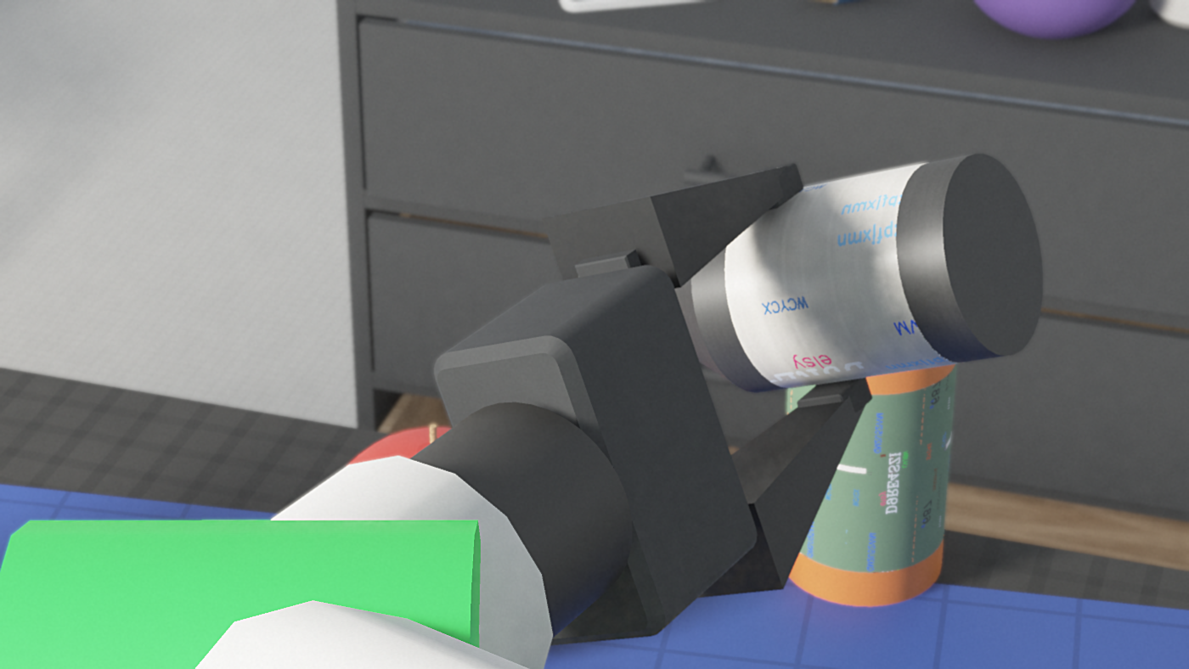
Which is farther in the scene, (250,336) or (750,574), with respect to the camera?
(250,336)

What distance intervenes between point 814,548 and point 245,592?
0.463 m

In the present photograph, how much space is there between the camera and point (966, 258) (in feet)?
2.606

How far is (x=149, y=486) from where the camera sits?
1.106 meters

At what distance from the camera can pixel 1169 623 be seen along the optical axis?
102.6cm

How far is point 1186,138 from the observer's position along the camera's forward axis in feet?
6.197

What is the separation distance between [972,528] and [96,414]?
119.1 centimetres

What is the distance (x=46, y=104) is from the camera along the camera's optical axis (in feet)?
11.045

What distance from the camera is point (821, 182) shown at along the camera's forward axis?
1.987 metres

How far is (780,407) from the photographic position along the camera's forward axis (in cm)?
208.9

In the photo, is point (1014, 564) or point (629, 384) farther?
point (1014, 564)

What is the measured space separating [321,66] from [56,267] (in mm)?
559

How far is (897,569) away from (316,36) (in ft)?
8.496

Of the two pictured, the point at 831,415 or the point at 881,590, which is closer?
the point at 831,415

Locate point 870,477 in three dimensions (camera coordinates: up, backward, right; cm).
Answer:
(-5.1, -100.6, 9.8)

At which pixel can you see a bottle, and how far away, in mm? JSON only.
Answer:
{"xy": [873, 279], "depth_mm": 798}

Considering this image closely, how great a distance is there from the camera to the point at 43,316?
2935mm

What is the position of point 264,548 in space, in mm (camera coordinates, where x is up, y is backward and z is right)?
(-46, -608, -71)
